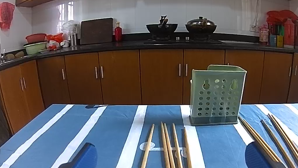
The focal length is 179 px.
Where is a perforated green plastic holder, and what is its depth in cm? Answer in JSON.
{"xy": [218, 96], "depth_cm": 42.3}
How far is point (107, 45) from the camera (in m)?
1.57
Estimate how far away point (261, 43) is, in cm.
193.9
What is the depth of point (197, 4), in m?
1.89
